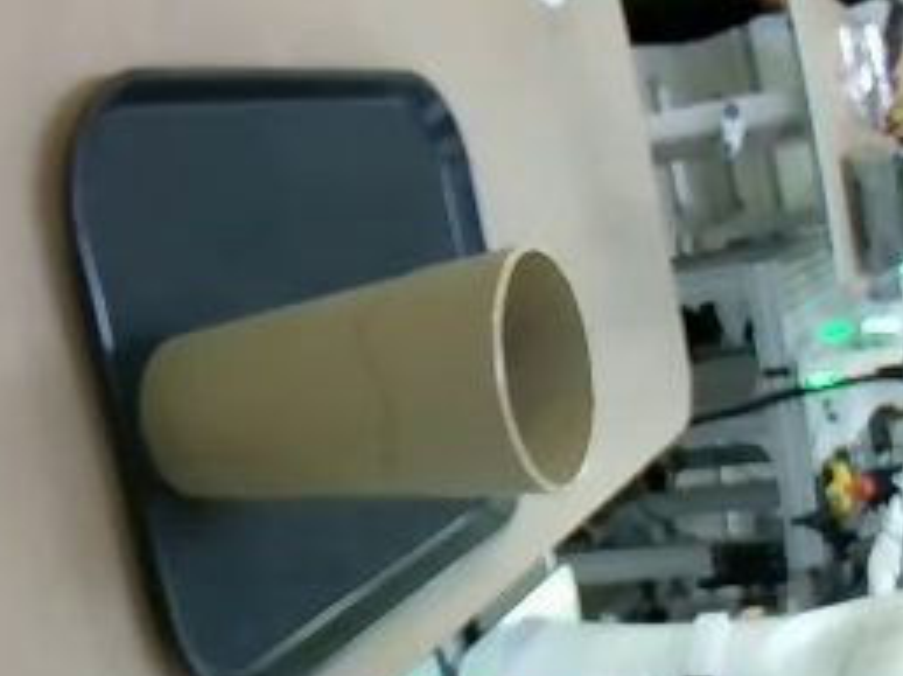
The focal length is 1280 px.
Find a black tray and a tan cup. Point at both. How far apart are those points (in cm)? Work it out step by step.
Black tray: pixel (229, 190), depth ≈ 54.4 cm
Tan cup: pixel (432, 383), depth ≈ 40.6 cm
Gap in the image plane ≈ 12.7 cm
Depth gap = 54.4 − 40.6 = 13.8 cm
Straight-line distance = √(gap in the image plane² + depth gap²) = √(12.7² + 13.8²) = 18.8 cm
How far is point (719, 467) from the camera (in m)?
2.669
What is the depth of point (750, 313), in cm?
238.5
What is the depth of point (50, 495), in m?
0.439
